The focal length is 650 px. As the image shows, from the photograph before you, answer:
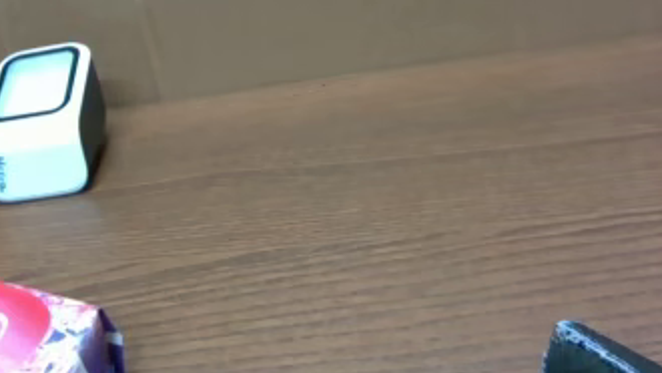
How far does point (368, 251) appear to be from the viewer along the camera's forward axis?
404 mm

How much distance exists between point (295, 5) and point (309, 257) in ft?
0.92

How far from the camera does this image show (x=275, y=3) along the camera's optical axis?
588 millimetres

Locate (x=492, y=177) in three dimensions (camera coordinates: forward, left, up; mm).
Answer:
(456, -104, 7)

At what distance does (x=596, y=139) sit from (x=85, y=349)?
36.5 cm

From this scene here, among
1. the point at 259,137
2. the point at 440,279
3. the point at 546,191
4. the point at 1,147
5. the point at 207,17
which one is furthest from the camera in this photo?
the point at 207,17

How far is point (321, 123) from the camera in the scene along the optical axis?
0.55m

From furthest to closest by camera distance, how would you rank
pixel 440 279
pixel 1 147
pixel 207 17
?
pixel 207 17 → pixel 1 147 → pixel 440 279

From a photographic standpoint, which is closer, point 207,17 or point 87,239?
point 87,239

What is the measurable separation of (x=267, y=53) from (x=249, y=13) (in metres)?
0.04

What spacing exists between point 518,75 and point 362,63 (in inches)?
5.41

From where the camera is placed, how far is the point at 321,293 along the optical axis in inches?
14.87

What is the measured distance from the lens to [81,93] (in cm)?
49.6

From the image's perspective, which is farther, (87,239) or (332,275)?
(87,239)

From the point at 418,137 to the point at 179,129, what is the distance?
0.21m

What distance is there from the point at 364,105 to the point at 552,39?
0.19m

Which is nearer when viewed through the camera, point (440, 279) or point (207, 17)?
point (440, 279)

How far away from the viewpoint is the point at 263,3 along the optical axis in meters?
0.59

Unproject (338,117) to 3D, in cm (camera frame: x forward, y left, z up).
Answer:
(55.8, -0.4, 5.9)

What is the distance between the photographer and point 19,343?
282mm

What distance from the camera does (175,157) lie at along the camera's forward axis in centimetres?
53.4

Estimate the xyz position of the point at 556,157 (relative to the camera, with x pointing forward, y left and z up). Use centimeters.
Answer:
(46.6, -14.8, 2.1)

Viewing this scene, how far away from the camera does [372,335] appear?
1.143 feet
